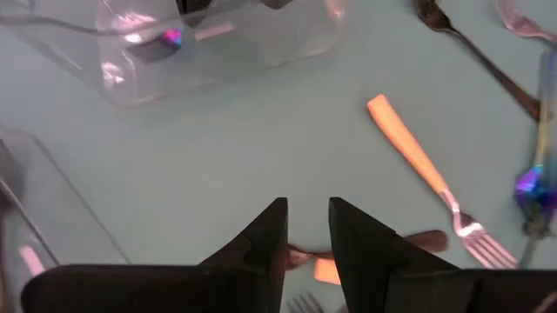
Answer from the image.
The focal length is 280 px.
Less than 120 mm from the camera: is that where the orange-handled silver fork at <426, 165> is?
no

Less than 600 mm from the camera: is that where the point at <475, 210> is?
yes

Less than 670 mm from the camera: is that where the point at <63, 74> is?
yes

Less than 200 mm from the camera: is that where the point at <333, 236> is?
yes

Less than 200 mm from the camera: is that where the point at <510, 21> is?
no

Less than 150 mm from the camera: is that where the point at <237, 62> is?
no

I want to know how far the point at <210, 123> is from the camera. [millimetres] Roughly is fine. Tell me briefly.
Its depth is about 277 mm.

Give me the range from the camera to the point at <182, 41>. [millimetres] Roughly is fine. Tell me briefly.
It's roughly 291 mm from the lens.

